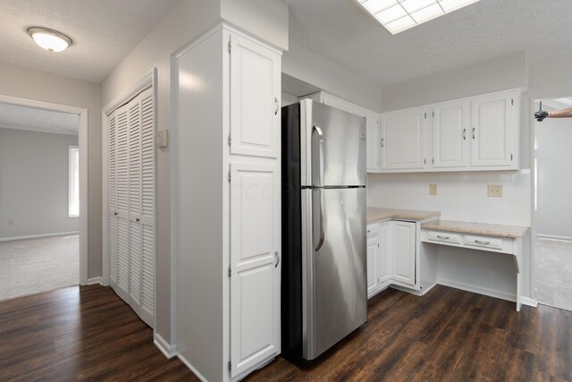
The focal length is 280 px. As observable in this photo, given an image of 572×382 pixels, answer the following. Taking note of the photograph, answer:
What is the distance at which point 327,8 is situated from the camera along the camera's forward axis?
6.54ft

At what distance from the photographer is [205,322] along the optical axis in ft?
5.75

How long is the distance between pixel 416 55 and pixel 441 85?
673mm

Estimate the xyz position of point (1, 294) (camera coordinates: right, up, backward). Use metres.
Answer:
(-3.15, -1.15, -3.11)

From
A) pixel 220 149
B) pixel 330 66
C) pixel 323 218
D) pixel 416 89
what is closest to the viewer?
pixel 220 149

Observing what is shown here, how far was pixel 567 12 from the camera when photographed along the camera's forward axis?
203 cm

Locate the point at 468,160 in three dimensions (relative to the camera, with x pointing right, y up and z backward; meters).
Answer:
(1.94, 0.32, -2.98)

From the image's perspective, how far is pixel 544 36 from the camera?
2354 millimetres

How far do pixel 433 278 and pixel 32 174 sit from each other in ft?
25.5

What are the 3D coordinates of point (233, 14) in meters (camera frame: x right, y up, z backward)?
(-0.30, 1.01, -1.61)

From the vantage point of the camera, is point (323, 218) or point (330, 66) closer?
point (323, 218)

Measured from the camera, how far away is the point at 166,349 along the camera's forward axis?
2.04 m

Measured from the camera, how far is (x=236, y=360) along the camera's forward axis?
5.49 ft

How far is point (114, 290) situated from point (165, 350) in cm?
156

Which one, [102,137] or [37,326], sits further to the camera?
[102,137]

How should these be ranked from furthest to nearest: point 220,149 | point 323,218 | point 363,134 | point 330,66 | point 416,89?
point 416,89 > point 330,66 > point 363,134 > point 323,218 > point 220,149

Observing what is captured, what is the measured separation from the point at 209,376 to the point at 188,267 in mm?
672

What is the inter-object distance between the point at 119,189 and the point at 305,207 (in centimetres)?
215

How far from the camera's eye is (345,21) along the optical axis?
217cm

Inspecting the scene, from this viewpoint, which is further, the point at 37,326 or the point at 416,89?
the point at 416,89

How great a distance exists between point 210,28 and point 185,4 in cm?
39

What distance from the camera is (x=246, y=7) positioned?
168cm

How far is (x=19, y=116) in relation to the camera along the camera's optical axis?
5.07 metres
